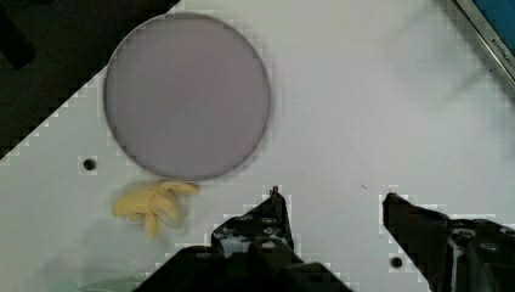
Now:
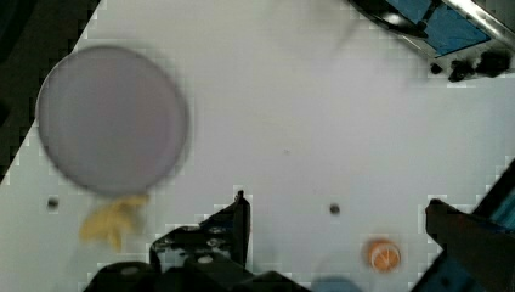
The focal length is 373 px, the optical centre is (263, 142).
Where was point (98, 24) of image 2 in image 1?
out of view
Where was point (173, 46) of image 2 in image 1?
out of view
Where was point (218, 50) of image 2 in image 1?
out of view
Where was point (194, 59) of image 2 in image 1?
out of view
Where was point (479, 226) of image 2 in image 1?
on the gripper
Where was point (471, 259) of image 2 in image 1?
on the gripper
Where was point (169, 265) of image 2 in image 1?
on the gripper
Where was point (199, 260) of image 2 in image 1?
on the gripper
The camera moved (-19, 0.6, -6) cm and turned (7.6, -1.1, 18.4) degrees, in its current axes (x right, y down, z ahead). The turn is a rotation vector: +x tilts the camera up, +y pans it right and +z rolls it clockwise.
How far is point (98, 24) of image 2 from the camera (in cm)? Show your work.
In image 1: out of view, so can't triangulate
Estimated depth ≈ 53.6 cm
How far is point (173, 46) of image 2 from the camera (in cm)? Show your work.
In image 1: out of view, so can't triangulate
Estimated depth ≈ 54.2 cm
